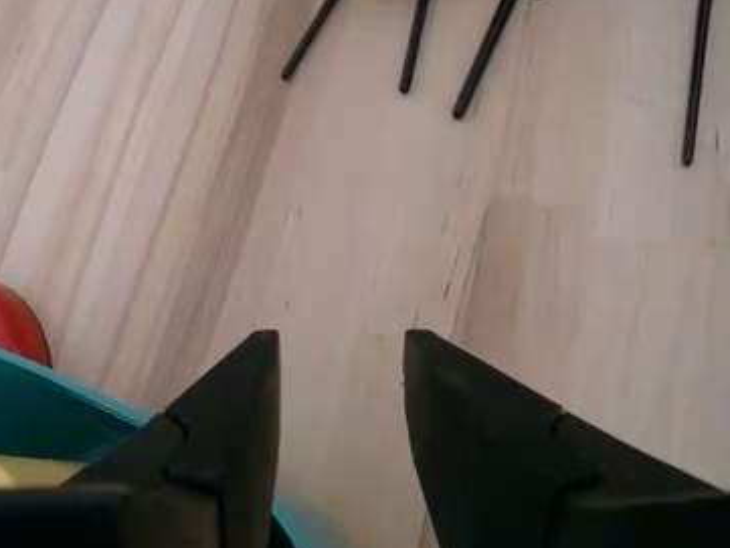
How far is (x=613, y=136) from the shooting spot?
0.993 feet

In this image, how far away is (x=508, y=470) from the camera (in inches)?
2.74

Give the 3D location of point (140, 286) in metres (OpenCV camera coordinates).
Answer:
(-0.115, 0.006, 0.324)

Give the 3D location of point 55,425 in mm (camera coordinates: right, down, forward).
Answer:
(-121, 60, 245)

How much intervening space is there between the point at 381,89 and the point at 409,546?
8.35 inches

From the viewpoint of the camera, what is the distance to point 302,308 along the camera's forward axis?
30.4 centimetres

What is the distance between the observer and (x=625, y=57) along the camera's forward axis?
31.3 centimetres

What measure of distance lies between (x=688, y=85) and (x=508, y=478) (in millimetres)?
286

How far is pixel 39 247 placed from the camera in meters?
0.34

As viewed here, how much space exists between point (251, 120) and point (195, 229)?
66 mm

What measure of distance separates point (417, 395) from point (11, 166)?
0.35 m

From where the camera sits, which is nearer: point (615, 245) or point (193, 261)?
point (615, 245)

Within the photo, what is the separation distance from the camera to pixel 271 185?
0.33 meters

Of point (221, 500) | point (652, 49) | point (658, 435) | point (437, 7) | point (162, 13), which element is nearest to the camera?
point (221, 500)

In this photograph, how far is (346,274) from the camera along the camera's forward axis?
12.02 inches

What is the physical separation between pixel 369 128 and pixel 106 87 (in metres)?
0.17

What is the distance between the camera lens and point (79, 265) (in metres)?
0.34

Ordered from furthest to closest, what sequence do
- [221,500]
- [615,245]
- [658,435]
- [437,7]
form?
[437,7]
[615,245]
[658,435]
[221,500]

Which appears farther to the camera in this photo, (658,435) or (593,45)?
(593,45)

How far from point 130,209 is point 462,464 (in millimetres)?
298

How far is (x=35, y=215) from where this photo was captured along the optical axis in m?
0.35

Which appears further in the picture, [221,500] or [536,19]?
[536,19]

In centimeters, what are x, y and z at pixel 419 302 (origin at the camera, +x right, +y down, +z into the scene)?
(2.3, 1.2, 29.5)
